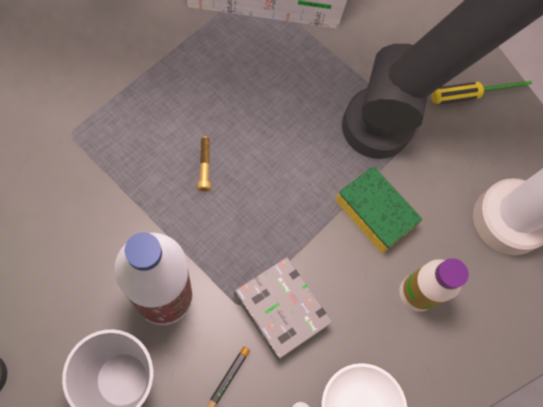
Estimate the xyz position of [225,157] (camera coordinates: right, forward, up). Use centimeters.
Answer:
(-5.8, 73.9, 5.8)

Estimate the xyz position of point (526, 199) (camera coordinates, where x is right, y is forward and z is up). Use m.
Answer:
(0.279, 0.654, 0.004)

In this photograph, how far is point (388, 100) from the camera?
0.637 m

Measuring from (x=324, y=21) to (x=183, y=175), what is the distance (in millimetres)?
296

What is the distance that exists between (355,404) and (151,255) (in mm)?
319

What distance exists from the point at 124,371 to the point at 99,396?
3.6 cm

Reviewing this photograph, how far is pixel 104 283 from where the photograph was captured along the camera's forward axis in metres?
0.673

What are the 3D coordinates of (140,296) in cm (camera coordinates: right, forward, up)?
(-11.8, 51.7, -8.4)

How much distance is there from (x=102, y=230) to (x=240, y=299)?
0.625 ft

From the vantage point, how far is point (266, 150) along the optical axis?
2.453ft

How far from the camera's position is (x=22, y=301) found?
0.657 meters

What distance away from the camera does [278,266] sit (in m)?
0.669

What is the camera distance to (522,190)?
2.180 ft

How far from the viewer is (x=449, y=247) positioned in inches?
28.69

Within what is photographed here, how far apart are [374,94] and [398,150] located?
4.73 inches

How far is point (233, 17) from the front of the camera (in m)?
0.811

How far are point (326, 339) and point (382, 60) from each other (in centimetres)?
32.5

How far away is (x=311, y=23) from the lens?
0.817m
